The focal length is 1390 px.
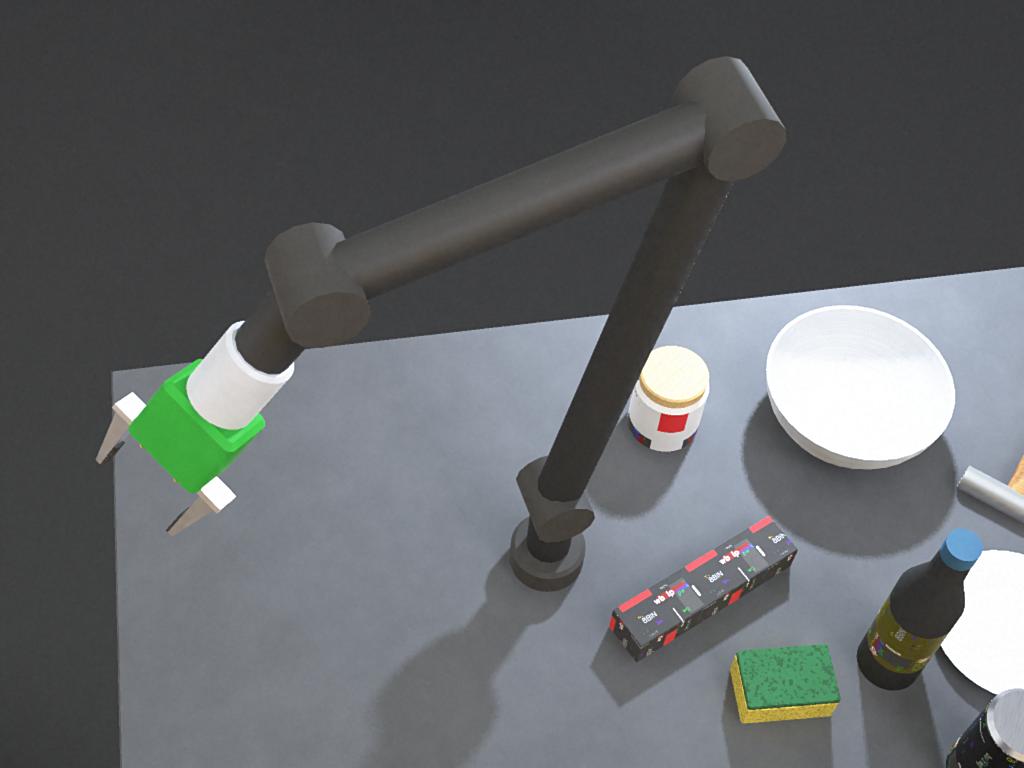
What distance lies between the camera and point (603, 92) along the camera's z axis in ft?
9.887

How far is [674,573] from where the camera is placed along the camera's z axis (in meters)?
1.327

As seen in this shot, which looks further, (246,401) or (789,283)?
(789,283)

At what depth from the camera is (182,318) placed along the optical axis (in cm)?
261.2

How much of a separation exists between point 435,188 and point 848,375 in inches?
58.06

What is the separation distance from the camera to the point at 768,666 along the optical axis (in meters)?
1.273

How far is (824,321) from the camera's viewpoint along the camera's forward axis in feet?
4.869

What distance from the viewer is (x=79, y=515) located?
236.4 cm

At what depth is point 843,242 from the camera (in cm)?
280.0

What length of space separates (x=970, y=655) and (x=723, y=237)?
5.153ft

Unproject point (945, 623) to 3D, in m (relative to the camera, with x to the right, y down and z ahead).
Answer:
(0.371, 0.205, 1.193)

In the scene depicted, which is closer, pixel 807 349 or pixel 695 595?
pixel 695 595

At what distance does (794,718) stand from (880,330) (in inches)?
17.22

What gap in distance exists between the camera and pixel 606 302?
8.802 ft

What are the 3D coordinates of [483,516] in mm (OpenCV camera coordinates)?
(-28, 132, 1393)

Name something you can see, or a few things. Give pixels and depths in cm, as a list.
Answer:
- box (702, 588): 131.9 cm
- sponge (784, 683): 126.4 cm

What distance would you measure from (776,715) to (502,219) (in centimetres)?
61.0

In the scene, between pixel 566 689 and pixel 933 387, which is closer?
pixel 566 689
